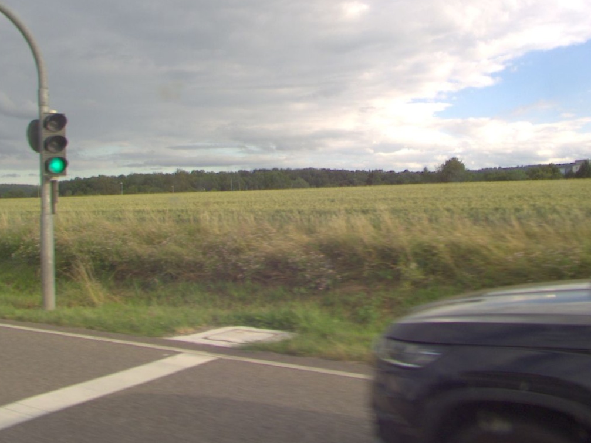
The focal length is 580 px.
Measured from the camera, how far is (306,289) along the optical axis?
35.8 feet

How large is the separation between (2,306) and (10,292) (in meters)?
2.88

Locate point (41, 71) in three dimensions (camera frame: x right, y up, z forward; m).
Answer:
(-4.66, 2.66, 10.64)

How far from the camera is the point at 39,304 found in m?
11.5

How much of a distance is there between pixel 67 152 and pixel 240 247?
4.02m

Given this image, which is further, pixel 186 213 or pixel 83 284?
pixel 186 213

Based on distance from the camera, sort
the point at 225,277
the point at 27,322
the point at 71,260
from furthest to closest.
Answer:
1. the point at 71,260
2. the point at 225,277
3. the point at 27,322

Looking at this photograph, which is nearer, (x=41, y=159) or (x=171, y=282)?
(x=41, y=159)

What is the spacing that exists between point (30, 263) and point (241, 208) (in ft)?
28.2

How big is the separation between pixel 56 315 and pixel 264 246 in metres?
4.43

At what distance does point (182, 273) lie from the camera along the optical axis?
12921 millimetres

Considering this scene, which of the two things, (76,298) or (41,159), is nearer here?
(41,159)

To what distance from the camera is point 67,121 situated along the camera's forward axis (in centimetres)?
1052

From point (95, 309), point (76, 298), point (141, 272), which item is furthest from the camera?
point (141, 272)

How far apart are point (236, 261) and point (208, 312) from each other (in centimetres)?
198

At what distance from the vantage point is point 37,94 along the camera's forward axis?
1056cm

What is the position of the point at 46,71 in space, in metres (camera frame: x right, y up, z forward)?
(-4.60, 2.66, 10.67)

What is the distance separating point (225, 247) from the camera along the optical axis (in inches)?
503

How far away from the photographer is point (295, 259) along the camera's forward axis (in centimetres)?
1140

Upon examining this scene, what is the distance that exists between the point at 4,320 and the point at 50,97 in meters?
4.04

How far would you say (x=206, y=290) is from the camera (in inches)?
480

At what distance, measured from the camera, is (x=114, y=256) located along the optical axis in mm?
14064

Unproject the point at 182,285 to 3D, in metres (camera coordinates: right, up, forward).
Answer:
(-2.45, -1.32, 12.50)
